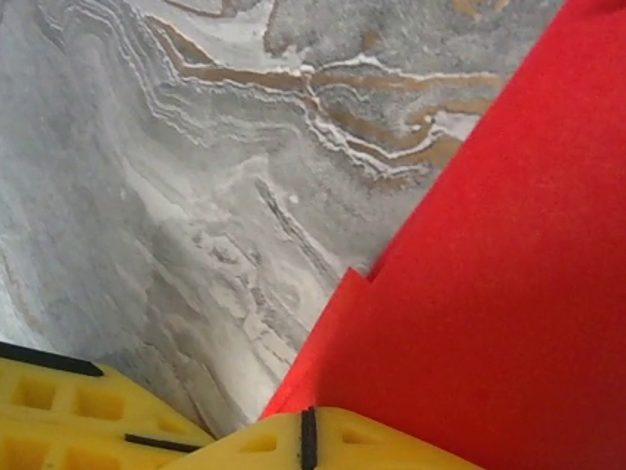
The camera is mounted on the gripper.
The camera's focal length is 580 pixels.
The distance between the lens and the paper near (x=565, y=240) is 6.4 centimetres.
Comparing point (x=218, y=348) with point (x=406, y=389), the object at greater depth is point (x=218, y=348).
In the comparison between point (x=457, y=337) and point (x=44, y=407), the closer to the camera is point (x=457, y=337).
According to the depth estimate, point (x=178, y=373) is 12.9 centimetres from the camera.
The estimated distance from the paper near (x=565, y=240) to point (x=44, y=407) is 10.6 centimetres.
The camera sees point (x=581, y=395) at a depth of 6.7 centimetres.
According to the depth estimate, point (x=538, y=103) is 6.4 centimetres from the camera.
